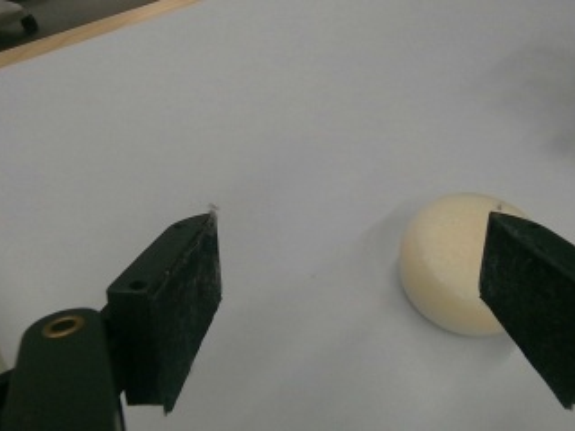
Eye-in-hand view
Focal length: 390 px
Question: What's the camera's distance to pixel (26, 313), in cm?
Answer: Roughly 19.6 cm from the viewpoint.

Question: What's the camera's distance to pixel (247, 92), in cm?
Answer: Roughly 30.1 cm from the viewpoint.

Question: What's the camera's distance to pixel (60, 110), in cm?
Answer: Roughly 29.5 cm from the viewpoint.

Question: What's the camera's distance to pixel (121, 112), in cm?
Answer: Roughly 29.1 cm from the viewpoint.

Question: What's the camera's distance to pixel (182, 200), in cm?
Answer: Roughly 23.7 cm from the viewpoint.

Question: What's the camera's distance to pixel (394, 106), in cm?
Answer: Roughly 28.4 cm from the viewpoint.

